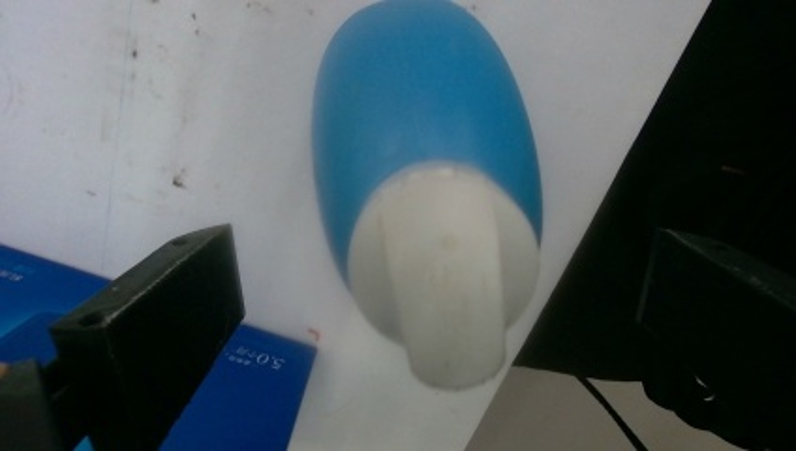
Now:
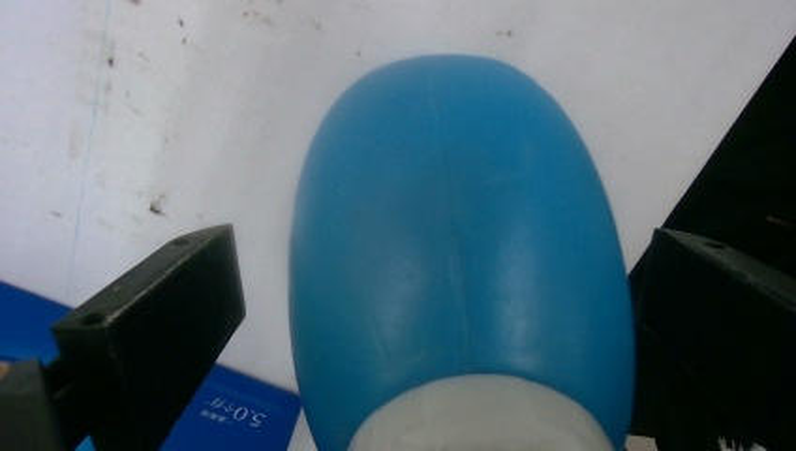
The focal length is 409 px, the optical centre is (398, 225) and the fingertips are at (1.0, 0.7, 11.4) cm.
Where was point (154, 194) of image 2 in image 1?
[176, 169]
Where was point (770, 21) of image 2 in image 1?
out of view
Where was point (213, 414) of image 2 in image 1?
[239, 359]
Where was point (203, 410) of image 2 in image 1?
[230, 355]
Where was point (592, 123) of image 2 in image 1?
[549, 81]
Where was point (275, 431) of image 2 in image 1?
[293, 373]
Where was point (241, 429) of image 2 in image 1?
[264, 371]
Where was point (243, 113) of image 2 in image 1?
[250, 92]
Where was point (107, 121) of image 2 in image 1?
[133, 106]
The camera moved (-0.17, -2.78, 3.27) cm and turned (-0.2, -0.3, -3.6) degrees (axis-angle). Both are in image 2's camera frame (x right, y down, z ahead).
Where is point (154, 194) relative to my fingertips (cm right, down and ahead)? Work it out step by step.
In image 1: (176, 169)
Lens distortion: small
Corrected for the turn = (176, 169) rotated by (0.2, 0.3, 3.6) degrees = (183, 154)
Shift in y = 154 - 194 = -40 px
Pixels from centre = 154 - 225 = -71 px
Depth = (focal length * move down - pixels from centre * move ahead) / shift = (409 * (-2.78) - (-71) * 3.27) / (-40) = (-1137.02 - (-232.17)) / (-40) = -904.85 / (-40) = 22.6 cm
Right of the camera = (x - centre x) * depth / focal length = (154 - 398) * 22.6 / 409 = -13.5 cm
Down from the camera = (y - centre y) * depth / focal length = (194 - 225) * 22.6 / 409 = -1.7 cm
Offset = (right, down, depth) - fingertips = (-13.5, -1.7, 22.6) - (1.0, 0.7, 11.4) = (-14.5, -2.4, 11.2) cm
Would the fingertips close on that exact spot? no
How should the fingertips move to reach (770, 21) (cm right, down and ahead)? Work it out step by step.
In image 1: out of view, so can't triangulate
Estimated depth: about 18.3 cm
Right of the camera: about 16.8 cm
Down from the camera: about -9.2 cm
Offset = (right, down, depth) - fingertips = (16.8, -9.2, 18.3) - (1.0, 0.7, 11.4) = (15.8, -9.9, 6.9) cm
Would the fingertips close on that exact spot? no
